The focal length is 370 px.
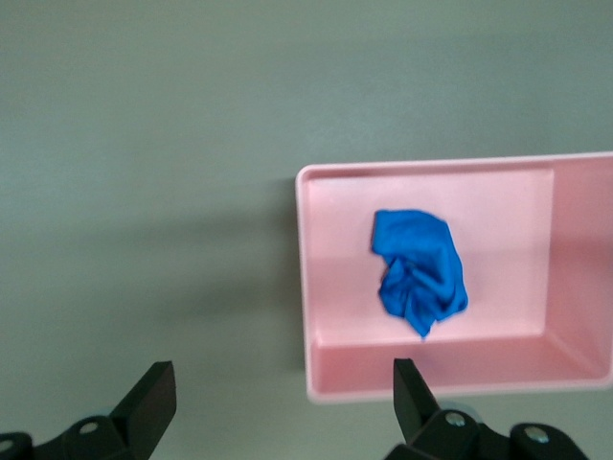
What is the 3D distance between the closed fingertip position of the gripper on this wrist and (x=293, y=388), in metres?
0.34

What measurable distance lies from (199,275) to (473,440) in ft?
1.28

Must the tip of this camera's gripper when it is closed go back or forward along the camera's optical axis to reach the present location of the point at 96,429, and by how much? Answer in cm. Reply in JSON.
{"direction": "back", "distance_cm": 6.2}

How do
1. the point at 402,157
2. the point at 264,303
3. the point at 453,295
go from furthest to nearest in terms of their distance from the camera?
the point at 264,303
the point at 402,157
the point at 453,295

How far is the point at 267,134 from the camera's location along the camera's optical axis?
0.42 meters

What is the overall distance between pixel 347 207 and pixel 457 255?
138mm

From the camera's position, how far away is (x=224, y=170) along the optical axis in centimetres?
42.5

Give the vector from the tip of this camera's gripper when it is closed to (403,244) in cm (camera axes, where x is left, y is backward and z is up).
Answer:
(-11.6, -24.9, 4.5)

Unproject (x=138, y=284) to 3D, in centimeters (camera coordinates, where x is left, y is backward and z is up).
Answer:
(20.6, -44.7, -6.4)

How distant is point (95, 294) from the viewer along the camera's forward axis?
0.45 meters

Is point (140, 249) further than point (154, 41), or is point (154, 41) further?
point (140, 249)

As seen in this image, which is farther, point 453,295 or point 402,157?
point 402,157

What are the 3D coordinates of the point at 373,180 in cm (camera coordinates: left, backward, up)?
(-7.4, -42.9, 5.9)

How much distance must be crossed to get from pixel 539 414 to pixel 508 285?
0.19 meters

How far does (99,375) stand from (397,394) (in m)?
0.46

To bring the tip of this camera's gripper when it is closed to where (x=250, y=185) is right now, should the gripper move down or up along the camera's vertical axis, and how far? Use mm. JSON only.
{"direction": "up", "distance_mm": 113}

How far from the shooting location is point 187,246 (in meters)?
0.44

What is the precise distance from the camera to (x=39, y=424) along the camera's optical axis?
477mm

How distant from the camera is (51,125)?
0.41m

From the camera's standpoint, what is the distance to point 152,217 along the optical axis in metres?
0.43

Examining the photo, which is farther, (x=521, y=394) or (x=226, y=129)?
(x=521, y=394)

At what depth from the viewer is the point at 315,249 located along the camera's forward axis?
0.44 meters

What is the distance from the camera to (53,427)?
18.81 inches

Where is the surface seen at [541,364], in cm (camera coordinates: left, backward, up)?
(-25.7, -40.6, -14.7)

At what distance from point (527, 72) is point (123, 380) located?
23.90 inches

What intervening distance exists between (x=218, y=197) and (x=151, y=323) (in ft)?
0.59

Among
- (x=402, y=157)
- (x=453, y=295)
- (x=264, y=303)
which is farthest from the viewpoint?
(x=264, y=303)
